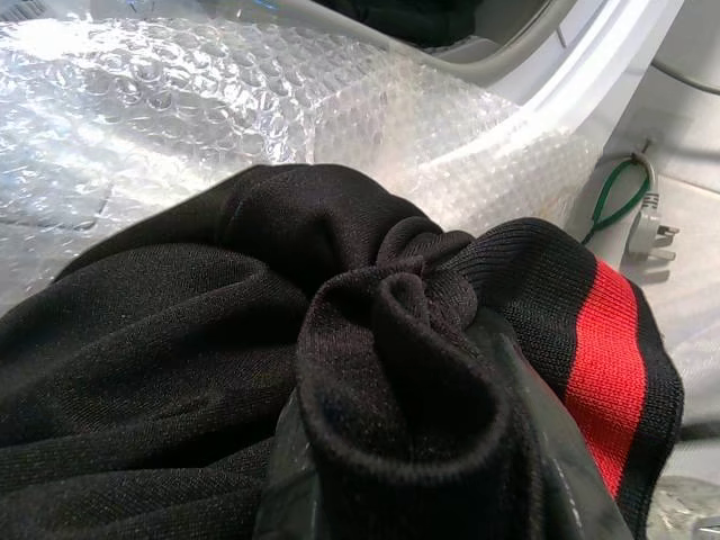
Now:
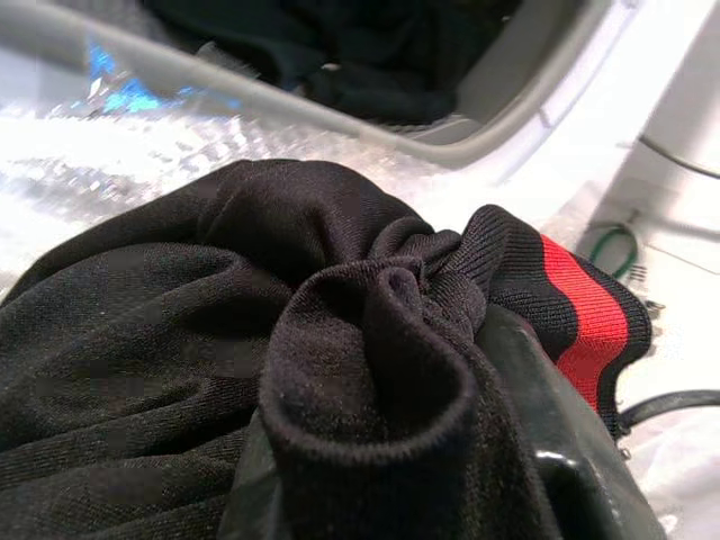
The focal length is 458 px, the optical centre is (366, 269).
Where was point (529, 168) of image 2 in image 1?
[547, 92]
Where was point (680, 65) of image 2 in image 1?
out of view
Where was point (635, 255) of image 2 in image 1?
[648, 184]
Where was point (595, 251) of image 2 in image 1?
[608, 183]
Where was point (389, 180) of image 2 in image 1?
[418, 96]
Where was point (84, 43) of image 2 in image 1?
out of view
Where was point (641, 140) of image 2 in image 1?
[653, 64]
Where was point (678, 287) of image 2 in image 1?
[692, 213]
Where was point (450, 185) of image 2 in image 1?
[474, 105]
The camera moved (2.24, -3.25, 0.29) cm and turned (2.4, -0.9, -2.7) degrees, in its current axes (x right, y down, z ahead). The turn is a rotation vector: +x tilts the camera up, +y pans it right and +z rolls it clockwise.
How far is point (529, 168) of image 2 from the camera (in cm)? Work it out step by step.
Match in image 1: (547, 92)
Lens distortion: small
Without the rotation = (547, 92) rotated by (-2.4, 0.9, 2.7) degrees = (560, 121)
Disparity in y = 121 - 168 = -47 px
Pixels from centre = 121 - 269 = -148 px
Depth = (focal length * move down - pixels from centre * move ahead) / disparity = (458 * (-3.25) - (-148) * 0.29) / (-47) = (-1488.5 - (-42.92)) / (-47) = -1445.58 / (-47) = 30.8 cm
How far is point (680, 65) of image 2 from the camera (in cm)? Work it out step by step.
Match in image 1: out of view, so can't triangulate
Depth by eye: about 32.0 cm
